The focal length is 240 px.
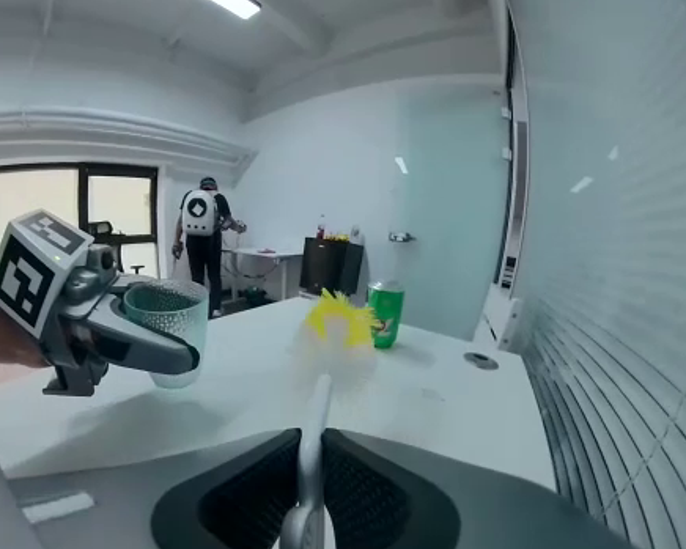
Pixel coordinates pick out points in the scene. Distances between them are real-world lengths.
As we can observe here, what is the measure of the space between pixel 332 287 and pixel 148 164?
277.1 cm

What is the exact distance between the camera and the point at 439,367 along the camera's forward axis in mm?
366

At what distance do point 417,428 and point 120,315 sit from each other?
31.0cm

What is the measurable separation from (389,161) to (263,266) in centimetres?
187.3

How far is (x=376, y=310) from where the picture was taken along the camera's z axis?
399mm

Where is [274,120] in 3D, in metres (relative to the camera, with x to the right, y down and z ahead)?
(-0.829, -2.031, 2.787)

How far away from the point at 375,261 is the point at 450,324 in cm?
90.0

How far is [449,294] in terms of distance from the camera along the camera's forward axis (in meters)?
1.972

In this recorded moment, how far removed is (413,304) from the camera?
2.138 meters

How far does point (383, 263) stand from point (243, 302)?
1.883 m

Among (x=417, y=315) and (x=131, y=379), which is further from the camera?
(x=417, y=315)

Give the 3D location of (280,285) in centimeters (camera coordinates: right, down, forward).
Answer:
(-76.4, 12.6, 284.4)

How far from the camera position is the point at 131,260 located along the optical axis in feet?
7.565

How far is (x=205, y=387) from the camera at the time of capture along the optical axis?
0.249 m

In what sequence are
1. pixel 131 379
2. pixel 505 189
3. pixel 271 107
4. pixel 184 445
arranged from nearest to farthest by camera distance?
pixel 184 445
pixel 131 379
pixel 505 189
pixel 271 107

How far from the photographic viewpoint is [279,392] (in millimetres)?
265

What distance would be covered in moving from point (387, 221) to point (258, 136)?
7.216 feet

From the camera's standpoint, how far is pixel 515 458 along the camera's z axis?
17.7 cm

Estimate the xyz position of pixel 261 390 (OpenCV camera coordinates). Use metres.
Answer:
(-0.101, 0.146, 0.262)

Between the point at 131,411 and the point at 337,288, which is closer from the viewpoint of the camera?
the point at 131,411

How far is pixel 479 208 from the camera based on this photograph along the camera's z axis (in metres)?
1.802

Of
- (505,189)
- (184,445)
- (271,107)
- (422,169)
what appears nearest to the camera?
(184,445)
